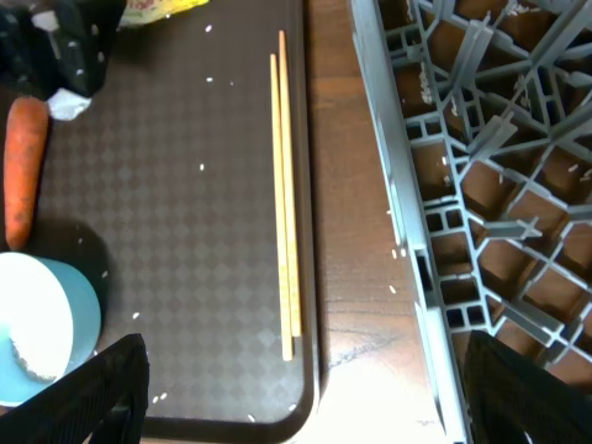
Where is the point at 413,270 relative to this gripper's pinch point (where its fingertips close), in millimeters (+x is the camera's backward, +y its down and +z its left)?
(-104, -10, -56)

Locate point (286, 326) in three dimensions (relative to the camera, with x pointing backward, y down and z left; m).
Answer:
(-0.308, 0.080, 0.007)

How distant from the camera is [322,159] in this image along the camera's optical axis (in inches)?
12.32

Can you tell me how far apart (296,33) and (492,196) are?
196mm

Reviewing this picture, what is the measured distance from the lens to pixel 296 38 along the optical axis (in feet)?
1.04

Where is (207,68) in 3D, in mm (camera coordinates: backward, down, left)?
(-337, -129, 73)

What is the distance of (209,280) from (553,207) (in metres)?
0.26

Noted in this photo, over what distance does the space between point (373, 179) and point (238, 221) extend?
111 mm

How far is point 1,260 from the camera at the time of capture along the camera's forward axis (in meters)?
0.33

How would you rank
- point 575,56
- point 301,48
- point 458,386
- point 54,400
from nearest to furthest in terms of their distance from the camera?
point 54,400
point 458,386
point 575,56
point 301,48

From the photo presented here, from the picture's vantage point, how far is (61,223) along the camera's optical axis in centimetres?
36.8

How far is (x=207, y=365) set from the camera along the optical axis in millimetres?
327

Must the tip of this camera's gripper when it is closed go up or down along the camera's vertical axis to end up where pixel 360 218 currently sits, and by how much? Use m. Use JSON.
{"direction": "up", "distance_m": 0.037}

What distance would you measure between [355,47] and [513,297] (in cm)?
21.4

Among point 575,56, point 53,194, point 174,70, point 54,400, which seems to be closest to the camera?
point 54,400

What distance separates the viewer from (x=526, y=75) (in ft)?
0.86

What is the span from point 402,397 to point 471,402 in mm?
224

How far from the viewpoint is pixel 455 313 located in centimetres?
26.9

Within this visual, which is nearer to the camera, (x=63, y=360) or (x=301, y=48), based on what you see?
(x=301, y=48)

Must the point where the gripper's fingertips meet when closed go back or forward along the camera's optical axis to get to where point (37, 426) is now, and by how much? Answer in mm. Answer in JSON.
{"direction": "back", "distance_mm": 36}

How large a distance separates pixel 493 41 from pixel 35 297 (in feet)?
1.39

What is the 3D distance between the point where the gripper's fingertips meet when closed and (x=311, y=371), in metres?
0.22

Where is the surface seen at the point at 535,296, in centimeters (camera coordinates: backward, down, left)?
(-26.8, 5.1, -16.5)

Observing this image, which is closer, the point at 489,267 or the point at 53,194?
the point at 489,267

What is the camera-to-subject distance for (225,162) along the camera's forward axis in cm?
32.9

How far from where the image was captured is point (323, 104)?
1.031 ft

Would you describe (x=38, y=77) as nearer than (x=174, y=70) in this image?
Yes
